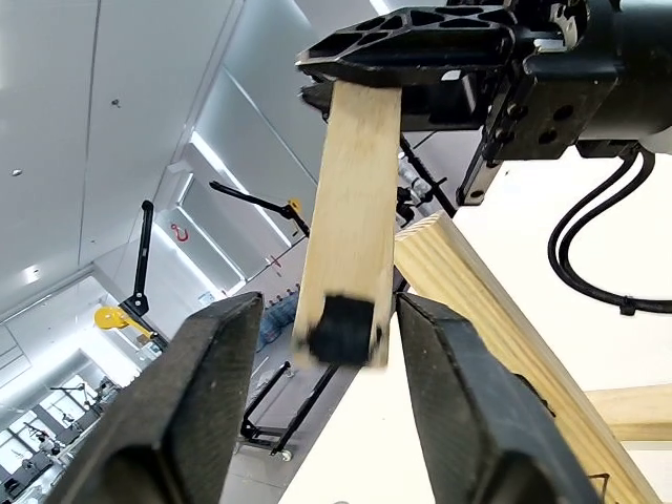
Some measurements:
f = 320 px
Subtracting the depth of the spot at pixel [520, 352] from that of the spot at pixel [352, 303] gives -3.4 inches.
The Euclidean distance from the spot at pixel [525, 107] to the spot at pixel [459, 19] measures 1.8 inches.
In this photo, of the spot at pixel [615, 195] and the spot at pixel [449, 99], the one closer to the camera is the spot at pixel [449, 99].
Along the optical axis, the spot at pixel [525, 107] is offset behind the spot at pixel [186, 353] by 2.1 inches.
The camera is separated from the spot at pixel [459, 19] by 4.9 inches.
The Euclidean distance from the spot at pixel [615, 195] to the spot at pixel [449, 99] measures 5.5 inches.
